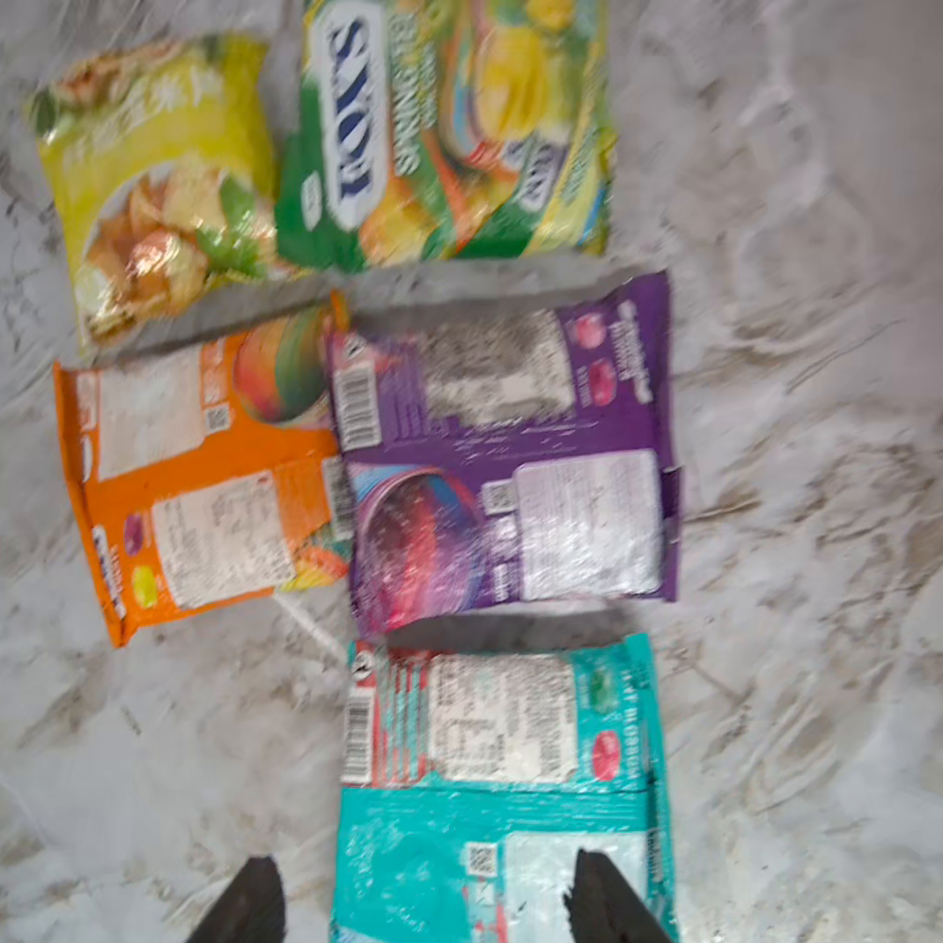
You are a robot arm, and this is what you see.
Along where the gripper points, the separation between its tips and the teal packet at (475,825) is 103 millimeters.
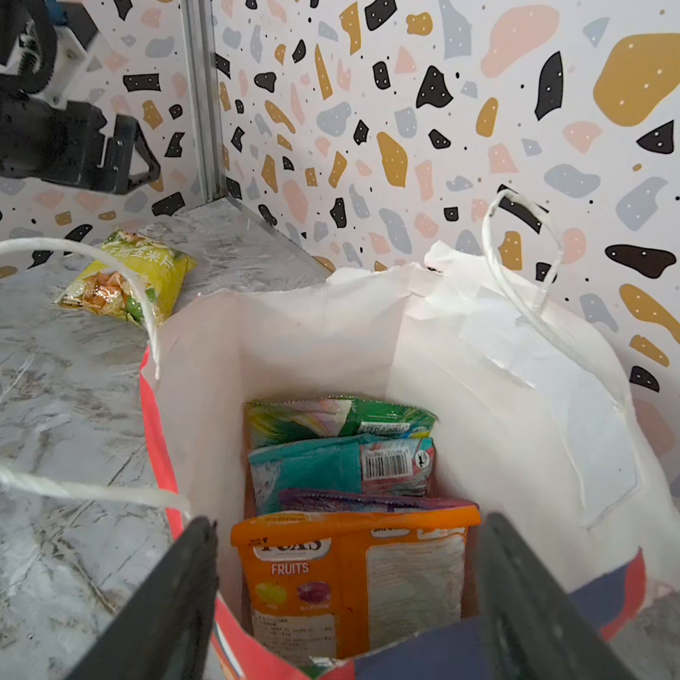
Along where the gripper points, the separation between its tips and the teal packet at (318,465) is 171 millimeters.
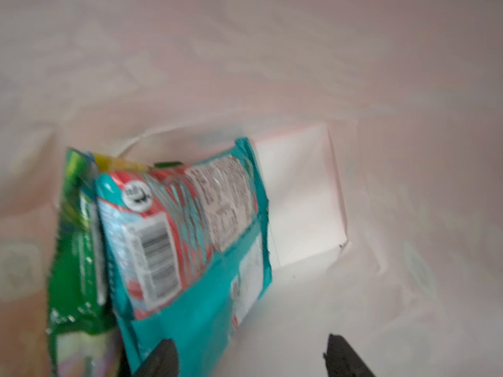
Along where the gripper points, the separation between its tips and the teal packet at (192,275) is 41 millimeters.
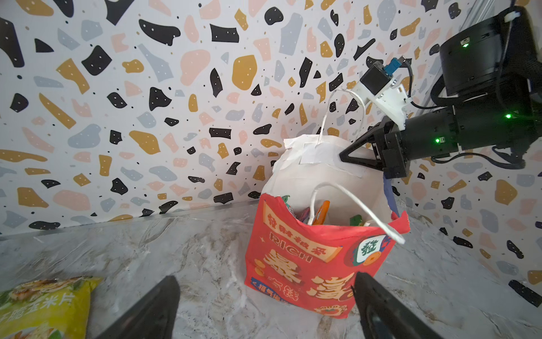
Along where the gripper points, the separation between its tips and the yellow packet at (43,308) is 101 millimeters.
